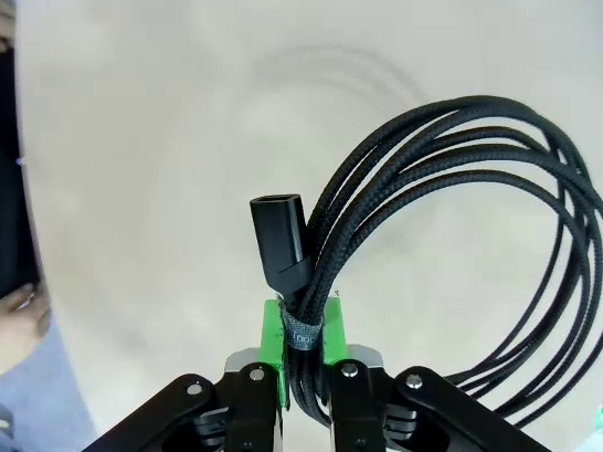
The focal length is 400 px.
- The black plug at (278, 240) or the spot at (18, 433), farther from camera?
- The spot at (18, 433).
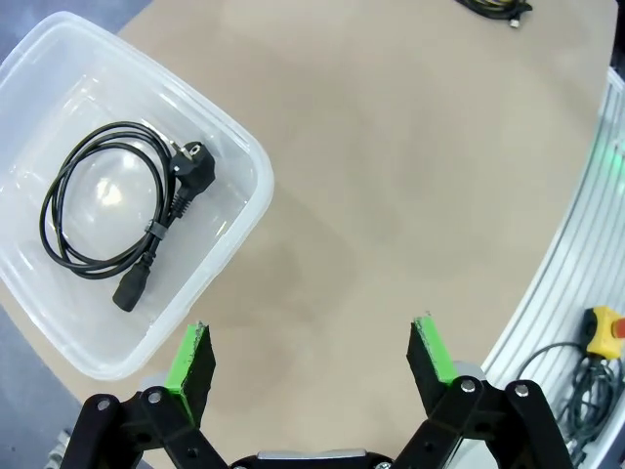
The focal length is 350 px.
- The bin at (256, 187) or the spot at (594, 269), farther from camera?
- The spot at (594, 269).
